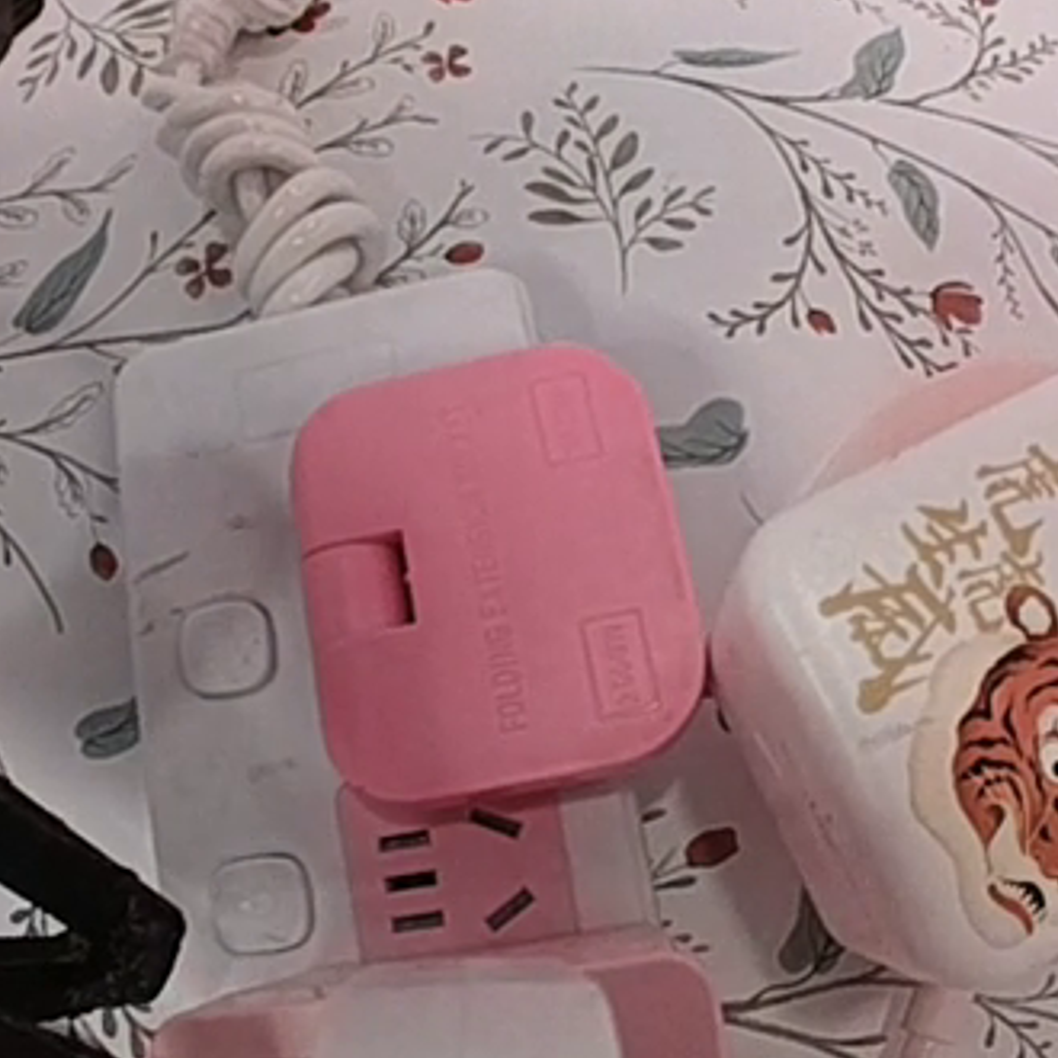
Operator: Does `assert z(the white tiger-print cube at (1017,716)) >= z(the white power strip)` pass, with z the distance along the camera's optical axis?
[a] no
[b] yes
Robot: [a] no
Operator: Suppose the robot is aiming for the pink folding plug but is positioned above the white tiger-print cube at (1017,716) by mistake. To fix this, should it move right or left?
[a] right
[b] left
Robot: [b] left
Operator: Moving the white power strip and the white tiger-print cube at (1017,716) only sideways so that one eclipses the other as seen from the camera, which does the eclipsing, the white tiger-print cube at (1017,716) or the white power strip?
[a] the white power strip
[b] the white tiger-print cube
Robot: [b] the white tiger-print cube
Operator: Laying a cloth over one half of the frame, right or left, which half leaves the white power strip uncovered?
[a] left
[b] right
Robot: [b] right
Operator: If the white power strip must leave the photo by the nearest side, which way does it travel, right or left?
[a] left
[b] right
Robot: [a] left
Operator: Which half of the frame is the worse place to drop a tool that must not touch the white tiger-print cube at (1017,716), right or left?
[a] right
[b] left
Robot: [a] right
